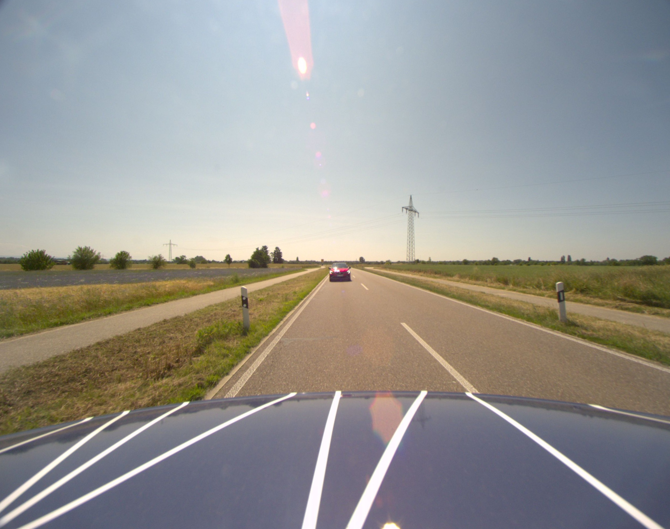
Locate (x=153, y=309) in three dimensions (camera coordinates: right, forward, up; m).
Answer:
(-7.57, 10.70, -1.86)

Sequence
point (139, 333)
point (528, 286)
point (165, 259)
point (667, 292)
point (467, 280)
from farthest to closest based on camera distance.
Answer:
point (165, 259), point (467, 280), point (528, 286), point (667, 292), point (139, 333)

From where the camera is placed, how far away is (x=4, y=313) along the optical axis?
7189mm

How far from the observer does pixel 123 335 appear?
6687 millimetres

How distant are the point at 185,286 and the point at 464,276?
23.2 metres

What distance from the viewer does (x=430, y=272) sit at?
1292 inches

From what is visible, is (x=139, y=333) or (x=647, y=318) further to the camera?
(x=647, y=318)

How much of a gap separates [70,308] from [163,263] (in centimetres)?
7174

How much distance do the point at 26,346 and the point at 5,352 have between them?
40cm

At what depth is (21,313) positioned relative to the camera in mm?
7551

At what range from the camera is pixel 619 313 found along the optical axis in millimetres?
8962

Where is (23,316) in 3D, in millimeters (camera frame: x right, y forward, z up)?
(-8850, 7369, -1497)

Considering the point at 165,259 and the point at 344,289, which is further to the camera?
the point at 165,259

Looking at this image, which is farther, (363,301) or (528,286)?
(528,286)

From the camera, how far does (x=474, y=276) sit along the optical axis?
21.9 metres

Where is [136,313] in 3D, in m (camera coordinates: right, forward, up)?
(-7.50, 9.74, -1.87)

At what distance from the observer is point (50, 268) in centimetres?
5823

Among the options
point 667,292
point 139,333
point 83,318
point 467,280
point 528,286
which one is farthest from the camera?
point 467,280

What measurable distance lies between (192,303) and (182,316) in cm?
339

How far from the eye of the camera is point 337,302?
34.6 feet

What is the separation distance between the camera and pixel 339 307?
9490 mm

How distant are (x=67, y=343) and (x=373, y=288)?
42.1 feet

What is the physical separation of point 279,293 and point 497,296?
39.1ft
